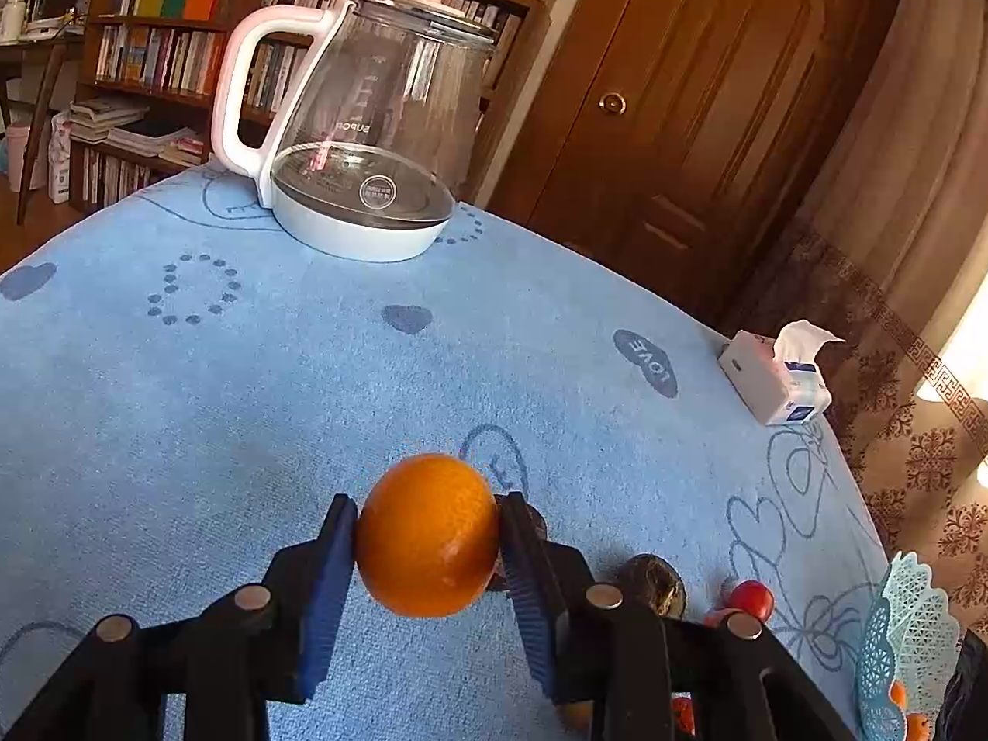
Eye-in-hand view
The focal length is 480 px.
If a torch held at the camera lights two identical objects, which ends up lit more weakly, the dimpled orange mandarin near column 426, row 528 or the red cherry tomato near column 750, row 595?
The red cherry tomato
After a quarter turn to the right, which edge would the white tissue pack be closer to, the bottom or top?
Bottom
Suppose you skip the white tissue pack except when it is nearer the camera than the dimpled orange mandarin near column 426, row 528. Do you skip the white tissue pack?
Yes
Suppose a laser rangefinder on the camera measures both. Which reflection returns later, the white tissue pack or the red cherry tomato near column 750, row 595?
The white tissue pack
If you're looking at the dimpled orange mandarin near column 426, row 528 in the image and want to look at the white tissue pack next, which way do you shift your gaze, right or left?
Right
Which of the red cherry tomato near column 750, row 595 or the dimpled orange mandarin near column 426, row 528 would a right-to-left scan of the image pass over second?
The dimpled orange mandarin
